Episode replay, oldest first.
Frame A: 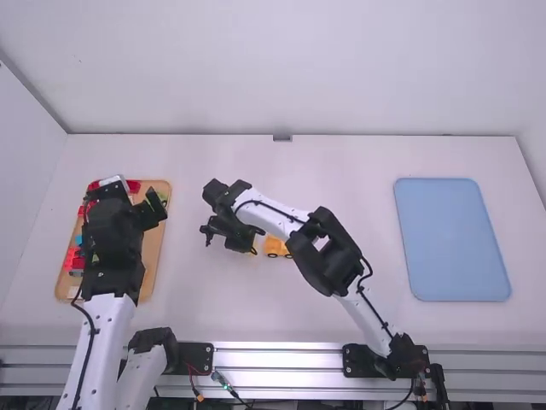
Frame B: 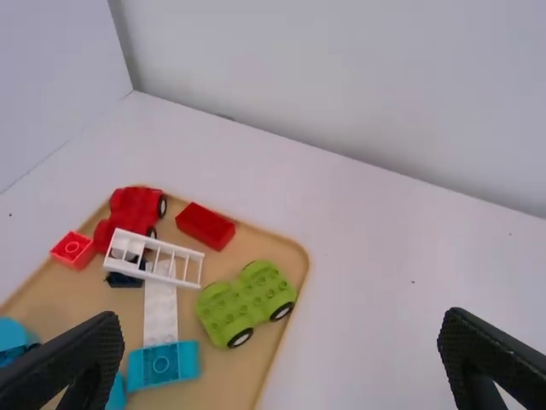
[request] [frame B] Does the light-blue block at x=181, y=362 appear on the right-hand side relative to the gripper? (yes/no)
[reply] No
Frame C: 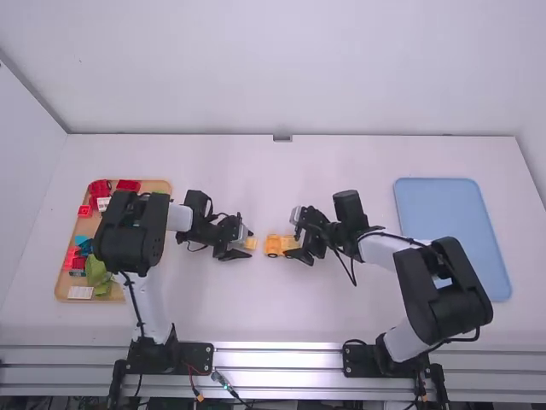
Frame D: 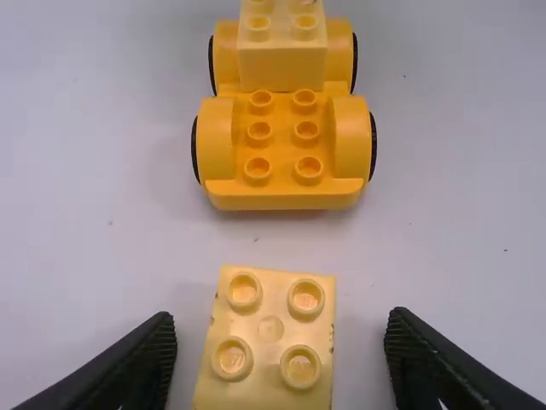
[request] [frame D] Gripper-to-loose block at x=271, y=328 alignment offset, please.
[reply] 0.3 centimeters left; 1.0 centimeters up
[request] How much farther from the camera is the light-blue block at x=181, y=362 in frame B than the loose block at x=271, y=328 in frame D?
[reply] 20.9 centimeters
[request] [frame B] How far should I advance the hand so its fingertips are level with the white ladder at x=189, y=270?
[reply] 23.0 centimeters
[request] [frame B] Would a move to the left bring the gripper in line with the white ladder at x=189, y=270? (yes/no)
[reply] Yes
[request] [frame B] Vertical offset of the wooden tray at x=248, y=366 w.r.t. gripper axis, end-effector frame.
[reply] 20.0 centimeters down
